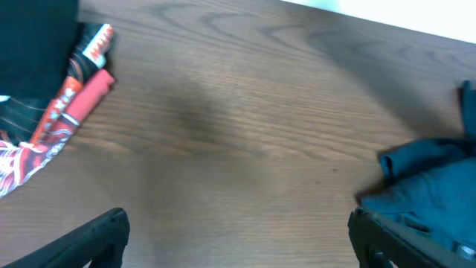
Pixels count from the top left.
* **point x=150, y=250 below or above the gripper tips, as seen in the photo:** below
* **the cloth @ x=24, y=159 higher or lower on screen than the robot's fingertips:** higher
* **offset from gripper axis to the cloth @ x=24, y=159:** left 0.22m and down 0.06m
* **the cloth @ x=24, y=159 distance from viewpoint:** 0.25m
